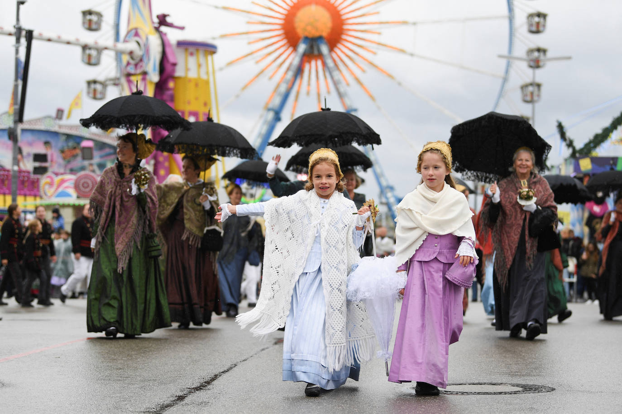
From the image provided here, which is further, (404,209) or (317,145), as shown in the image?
(317,145)

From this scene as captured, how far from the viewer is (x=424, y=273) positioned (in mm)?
5535

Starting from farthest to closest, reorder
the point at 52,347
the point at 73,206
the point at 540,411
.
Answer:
the point at 73,206 > the point at 52,347 > the point at 540,411

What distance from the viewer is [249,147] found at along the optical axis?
10.1 metres

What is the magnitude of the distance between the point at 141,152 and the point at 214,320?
3.51 m

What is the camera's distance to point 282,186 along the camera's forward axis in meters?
8.91

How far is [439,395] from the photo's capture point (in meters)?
5.24

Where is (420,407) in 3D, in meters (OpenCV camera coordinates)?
(0.61, 1.12, 4.76)

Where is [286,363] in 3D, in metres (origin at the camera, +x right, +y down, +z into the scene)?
(-0.15, 0.98, 5.34)

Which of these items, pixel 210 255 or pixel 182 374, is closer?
pixel 182 374

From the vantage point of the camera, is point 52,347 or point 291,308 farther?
point 52,347

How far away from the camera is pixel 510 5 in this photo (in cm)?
2833

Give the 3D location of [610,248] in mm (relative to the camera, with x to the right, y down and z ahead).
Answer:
(4554, 631, 13039)

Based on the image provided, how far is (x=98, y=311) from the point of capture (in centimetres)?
836

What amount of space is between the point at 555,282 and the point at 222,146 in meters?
4.94

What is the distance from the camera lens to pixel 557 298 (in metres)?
11.6

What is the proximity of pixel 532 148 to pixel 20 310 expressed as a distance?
882cm

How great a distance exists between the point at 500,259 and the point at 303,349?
4.47 m

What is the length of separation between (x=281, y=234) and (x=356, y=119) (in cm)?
309

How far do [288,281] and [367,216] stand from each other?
26.9 inches

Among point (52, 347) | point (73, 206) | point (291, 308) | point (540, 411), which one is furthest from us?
point (73, 206)

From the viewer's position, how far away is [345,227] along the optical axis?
224 inches

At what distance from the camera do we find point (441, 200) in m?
5.62
